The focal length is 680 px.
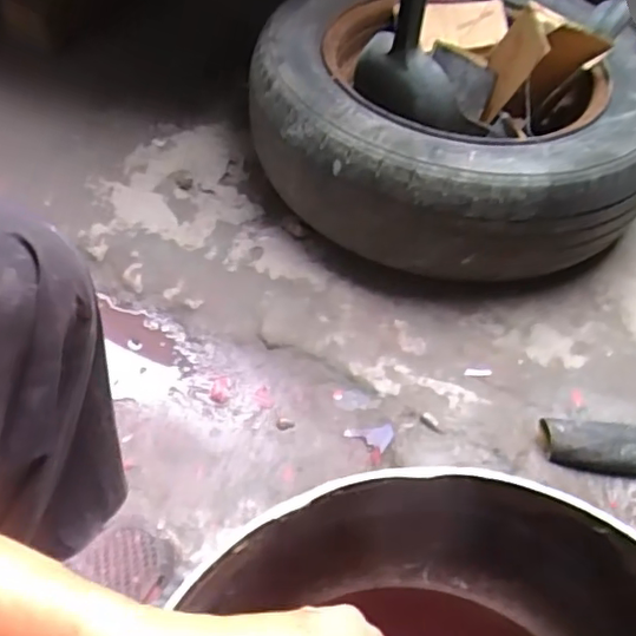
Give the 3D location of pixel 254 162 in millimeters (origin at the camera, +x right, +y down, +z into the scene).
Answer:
(-95, -233, 1007)

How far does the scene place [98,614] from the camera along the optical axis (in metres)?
0.259

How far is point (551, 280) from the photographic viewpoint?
910 mm

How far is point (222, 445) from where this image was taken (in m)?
0.773

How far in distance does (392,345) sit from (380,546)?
41.9cm

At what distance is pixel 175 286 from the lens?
88.1cm

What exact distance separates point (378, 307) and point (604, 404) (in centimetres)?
29.3

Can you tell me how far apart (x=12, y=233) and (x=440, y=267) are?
603 millimetres

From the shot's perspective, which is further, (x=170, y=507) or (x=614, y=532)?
(x=170, y=507)

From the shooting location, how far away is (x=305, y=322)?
2.793ft

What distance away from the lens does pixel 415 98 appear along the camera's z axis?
877 mm

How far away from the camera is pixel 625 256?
0.952 meters

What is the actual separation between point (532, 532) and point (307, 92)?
60.5 centimetres

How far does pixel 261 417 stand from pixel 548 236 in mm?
400

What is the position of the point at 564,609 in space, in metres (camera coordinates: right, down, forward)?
(0.154, 0.181, 0.430)

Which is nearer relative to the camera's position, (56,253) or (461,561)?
(56,253)

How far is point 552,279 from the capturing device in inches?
35.81

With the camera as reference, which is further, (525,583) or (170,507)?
(170,507)

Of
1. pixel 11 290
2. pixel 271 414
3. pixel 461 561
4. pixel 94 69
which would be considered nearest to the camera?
pixel 11 290

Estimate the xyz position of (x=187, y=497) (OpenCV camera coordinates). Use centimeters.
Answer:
(-13.8, 18.8, 72.5)

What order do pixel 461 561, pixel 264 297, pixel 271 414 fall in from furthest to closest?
1. pixel 264 297
2. pixel 271 414
3. pixel 461 561

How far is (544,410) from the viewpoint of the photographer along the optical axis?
0.788 metres

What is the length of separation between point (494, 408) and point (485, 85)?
0.463 metres
